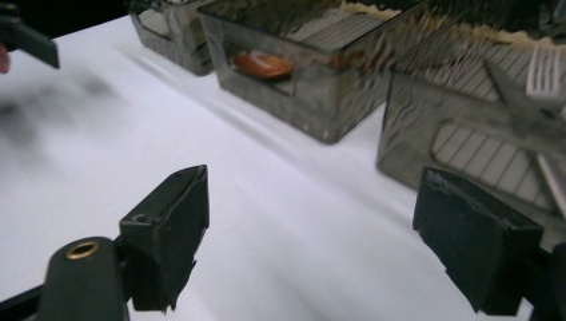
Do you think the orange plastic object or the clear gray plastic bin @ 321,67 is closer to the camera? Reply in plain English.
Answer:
I'd say the clear gray plastic bin.
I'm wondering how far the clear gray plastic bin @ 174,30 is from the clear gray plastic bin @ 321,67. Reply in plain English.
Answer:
Estimated: 196 mm.
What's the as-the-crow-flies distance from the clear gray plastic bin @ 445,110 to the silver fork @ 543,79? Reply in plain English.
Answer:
I get 204 mm.
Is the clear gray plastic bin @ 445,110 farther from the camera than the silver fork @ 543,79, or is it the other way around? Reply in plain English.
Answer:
The silver fork is more distant.
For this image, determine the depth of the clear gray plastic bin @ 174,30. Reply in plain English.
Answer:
Maybe 300 mm.
